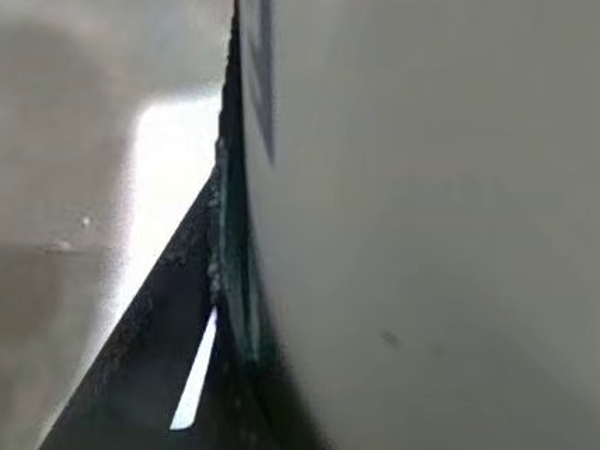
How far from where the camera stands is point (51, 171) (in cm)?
30.5

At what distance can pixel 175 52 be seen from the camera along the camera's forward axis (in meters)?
0.336

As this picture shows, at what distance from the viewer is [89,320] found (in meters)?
0.286

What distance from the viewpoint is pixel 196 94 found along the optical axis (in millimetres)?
330

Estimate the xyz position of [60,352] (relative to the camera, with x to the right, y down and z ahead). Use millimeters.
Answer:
(-72, 38, 280)

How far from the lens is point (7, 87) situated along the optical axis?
314 mm

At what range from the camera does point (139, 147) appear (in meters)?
0.316

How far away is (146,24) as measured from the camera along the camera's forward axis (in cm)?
33.9

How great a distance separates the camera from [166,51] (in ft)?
1.099

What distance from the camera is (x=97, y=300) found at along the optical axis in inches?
11.40
